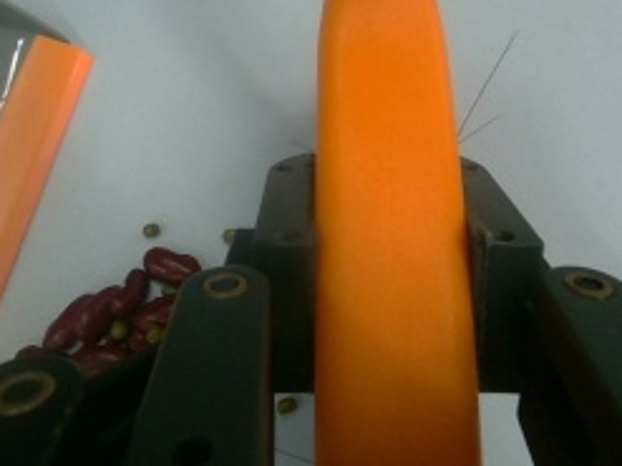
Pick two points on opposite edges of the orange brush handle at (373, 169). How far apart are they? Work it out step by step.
True size ≈ 2.3 cm
Endpoints: (318, 171), (459, 166)
Size in the image = √((459 - 318)² + (171 - 166)²) = 141 px
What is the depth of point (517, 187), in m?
0.159
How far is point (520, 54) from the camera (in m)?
0.176
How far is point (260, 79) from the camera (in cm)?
16.7
